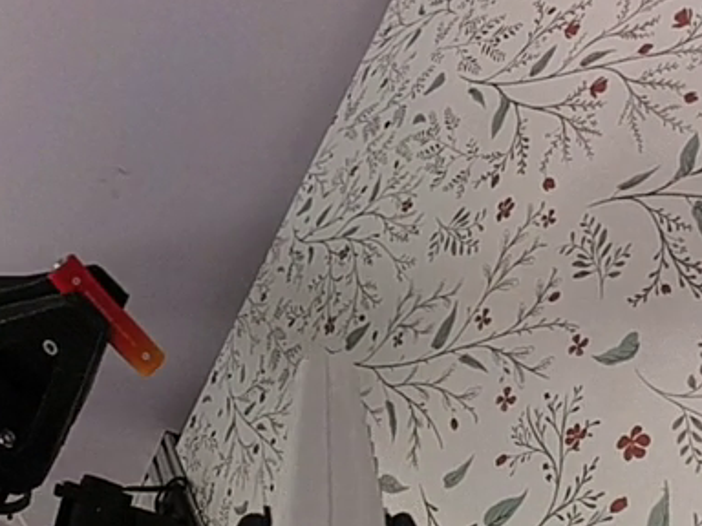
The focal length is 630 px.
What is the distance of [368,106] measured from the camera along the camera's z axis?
27.41 inches

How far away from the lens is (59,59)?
66.4 cm

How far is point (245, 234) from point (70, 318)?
0.635 meters

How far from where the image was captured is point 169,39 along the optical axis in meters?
0.717

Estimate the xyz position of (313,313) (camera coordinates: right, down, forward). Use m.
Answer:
(-0.036, 0.048, 0.596)

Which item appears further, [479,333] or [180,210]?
[180,210]

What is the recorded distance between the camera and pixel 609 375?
293mm

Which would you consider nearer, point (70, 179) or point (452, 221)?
point (452, 221)

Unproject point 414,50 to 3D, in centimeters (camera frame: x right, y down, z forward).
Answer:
(7.1, -23.3, 65.6)

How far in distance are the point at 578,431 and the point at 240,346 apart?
0.487 metres

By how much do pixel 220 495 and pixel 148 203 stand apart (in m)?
0.361

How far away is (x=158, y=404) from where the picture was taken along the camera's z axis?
2.576ft

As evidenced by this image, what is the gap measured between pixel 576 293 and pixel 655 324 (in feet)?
0.192

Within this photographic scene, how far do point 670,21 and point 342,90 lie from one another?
0.534m

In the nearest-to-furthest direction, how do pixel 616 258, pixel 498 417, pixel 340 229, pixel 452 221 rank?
pixel 616 258 → pixel 498 417 → pixel 452 221 → pixel 340 229

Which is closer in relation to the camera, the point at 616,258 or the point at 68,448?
the point at 616,258

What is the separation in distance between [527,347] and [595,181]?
107mm

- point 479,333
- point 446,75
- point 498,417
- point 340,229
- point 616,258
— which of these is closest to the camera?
point 616,258

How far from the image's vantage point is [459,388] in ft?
1.256

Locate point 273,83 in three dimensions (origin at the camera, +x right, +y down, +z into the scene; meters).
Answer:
(-0.100, -0.233, 0.782)

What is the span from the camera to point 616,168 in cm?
34.2

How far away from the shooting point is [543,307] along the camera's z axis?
0.352m

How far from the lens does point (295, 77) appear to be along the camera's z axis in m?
0.792
